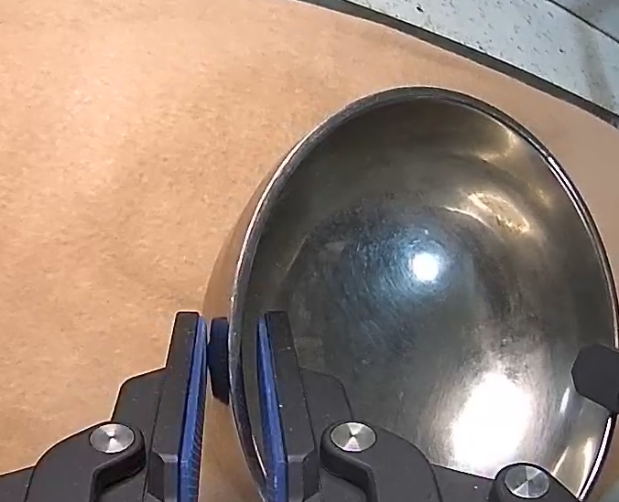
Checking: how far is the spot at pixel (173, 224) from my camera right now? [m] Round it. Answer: 0.18 metres
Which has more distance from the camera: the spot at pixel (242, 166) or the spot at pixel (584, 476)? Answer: the spot at pixel (242, 166)
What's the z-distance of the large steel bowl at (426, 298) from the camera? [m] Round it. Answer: 0.18 metres
